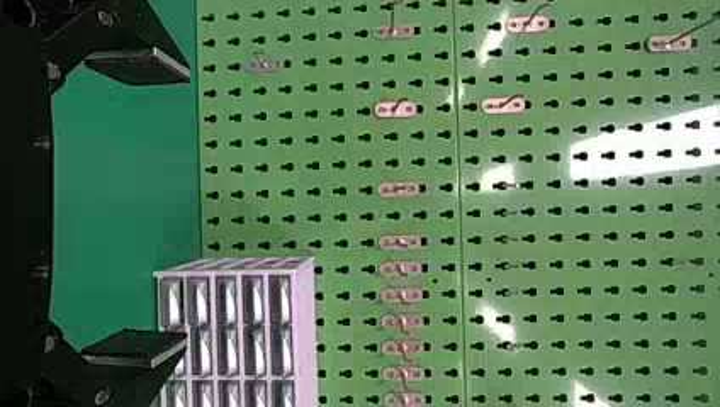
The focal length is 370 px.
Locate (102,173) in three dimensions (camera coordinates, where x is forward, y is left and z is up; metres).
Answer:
(0.470, 0.331, 0.042)

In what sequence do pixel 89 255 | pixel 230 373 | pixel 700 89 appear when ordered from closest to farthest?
pixel 89 255 < pixel 230 373 < pixel 700 89

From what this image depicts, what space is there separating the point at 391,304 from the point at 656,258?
49.4cm

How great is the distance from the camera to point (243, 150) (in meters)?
0.711

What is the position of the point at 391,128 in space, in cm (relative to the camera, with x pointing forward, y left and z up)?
(69.4, -6.1, 14.8)

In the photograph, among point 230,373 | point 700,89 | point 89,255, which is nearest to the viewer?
point 89,255

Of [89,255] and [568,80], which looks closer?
[89,255]

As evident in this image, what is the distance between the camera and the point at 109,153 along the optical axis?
48.2 centimetres

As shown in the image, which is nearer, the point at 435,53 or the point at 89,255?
the point at 89,255

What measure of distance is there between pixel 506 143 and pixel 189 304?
2.001 feet

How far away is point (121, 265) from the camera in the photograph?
0.499m

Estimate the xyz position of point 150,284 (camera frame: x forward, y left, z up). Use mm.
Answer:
(556, 319, -119)

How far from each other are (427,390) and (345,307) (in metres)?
0.220

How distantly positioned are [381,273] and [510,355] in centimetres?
28.5

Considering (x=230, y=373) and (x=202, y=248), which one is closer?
(x=230, y=373)

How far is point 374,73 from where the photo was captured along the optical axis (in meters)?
0.696

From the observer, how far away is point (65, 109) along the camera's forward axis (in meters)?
0.417

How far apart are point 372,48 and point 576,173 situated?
1.468ft

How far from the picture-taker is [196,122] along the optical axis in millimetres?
707

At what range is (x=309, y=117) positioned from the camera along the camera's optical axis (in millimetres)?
732

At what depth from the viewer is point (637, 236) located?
68.9 centimetres

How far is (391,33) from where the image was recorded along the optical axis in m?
0.691

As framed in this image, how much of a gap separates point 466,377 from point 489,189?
0.358 meters
